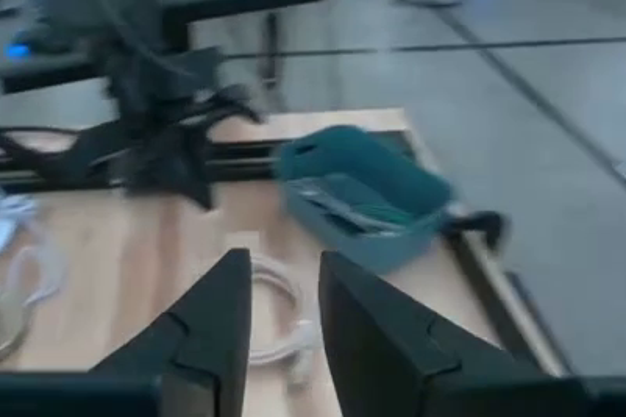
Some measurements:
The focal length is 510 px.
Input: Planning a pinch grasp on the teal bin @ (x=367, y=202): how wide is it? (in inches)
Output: 9 in.
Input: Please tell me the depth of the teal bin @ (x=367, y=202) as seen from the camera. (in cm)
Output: 67 cm.
